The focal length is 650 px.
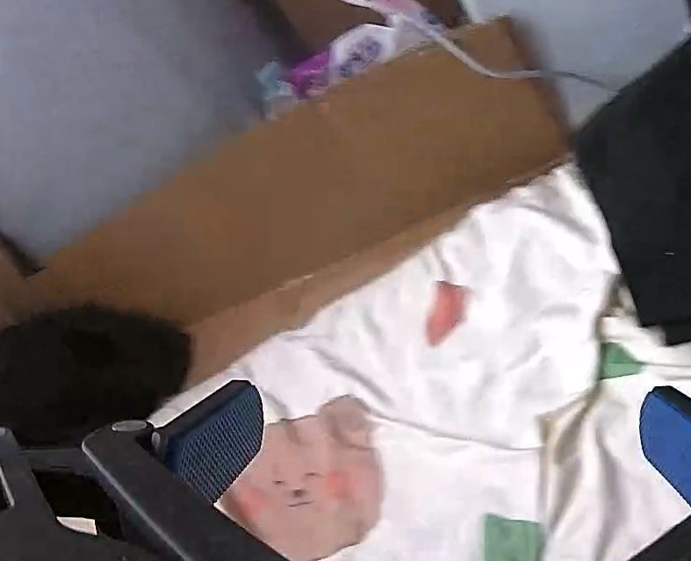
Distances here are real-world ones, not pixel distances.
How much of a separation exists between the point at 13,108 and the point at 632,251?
30.62 inches

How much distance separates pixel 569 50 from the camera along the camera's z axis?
0.68m

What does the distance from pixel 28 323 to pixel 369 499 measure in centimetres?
65.1

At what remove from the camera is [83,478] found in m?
0.09

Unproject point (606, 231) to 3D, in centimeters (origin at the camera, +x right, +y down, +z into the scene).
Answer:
(24.8, -4.6, 58.8)

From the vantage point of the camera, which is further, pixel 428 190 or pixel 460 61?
pixel 428 190

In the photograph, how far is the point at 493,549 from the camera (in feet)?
1.60

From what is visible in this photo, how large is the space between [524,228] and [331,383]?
26.3cm

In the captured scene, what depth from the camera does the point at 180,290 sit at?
972 mm

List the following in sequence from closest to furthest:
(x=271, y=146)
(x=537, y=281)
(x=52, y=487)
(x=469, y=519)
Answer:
(x=52, y=487) < (x=469, y=519) < (x=537, y=281) < (x=271, y=146)

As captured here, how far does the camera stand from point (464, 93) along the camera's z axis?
714mm

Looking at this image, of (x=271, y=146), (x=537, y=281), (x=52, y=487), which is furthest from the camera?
(x=271, y=146)

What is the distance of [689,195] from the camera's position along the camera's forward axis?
0.53m

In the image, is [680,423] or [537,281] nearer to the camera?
[680,423]

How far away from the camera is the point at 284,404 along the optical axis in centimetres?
72.1

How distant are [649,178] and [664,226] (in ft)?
0.19

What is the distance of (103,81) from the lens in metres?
0.77

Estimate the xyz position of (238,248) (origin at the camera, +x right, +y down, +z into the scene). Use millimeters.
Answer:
(-151, -44, 908)

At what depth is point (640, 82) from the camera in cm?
62.6

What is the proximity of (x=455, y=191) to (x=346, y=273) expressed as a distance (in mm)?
172

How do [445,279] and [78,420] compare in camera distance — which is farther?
[78,420]

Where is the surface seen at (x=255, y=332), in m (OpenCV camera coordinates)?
(-0.120, 0.069, 0.864)

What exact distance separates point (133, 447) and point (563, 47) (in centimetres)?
71.1
